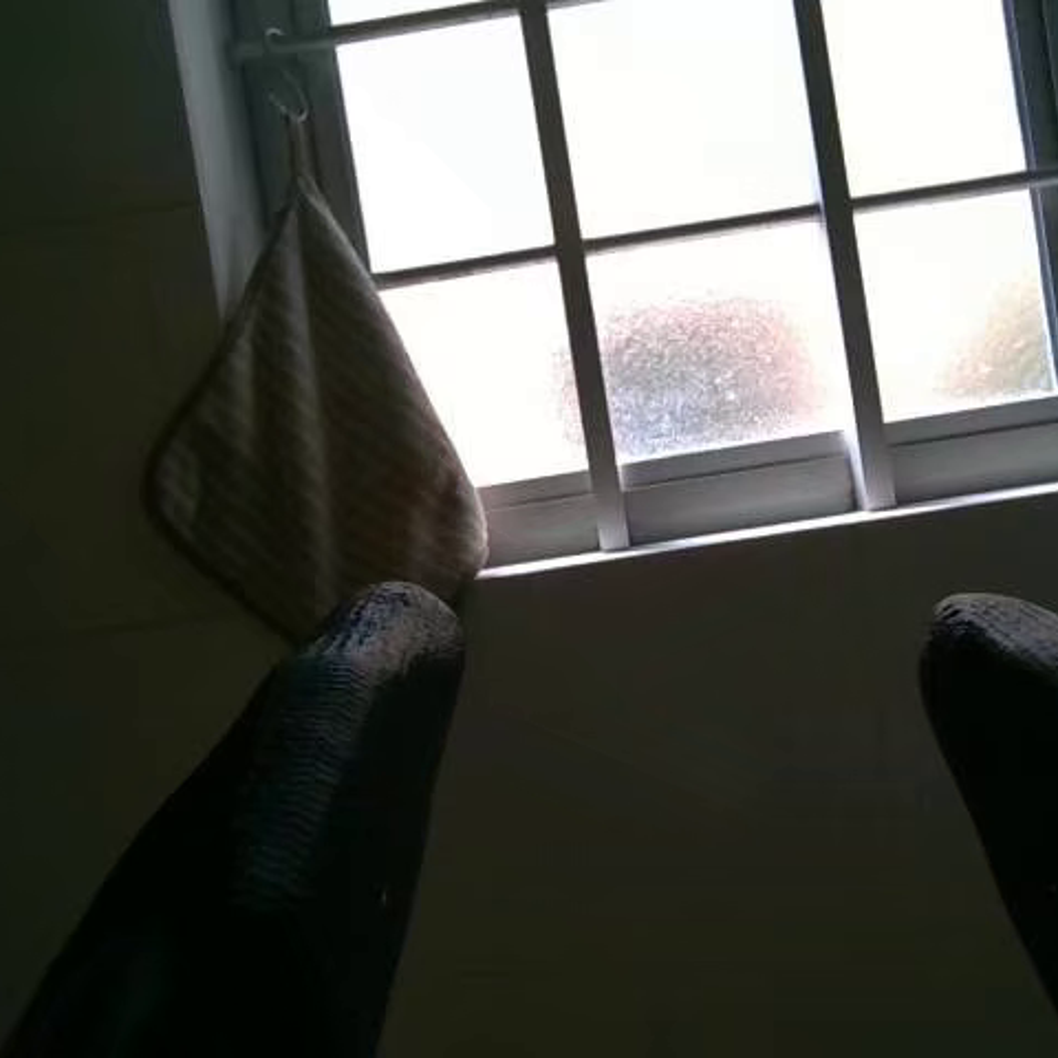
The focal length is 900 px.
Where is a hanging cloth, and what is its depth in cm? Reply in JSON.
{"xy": [314, 472], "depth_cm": 52.4}
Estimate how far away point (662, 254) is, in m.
0.608
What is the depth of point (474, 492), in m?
0.563
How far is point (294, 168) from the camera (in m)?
0.594
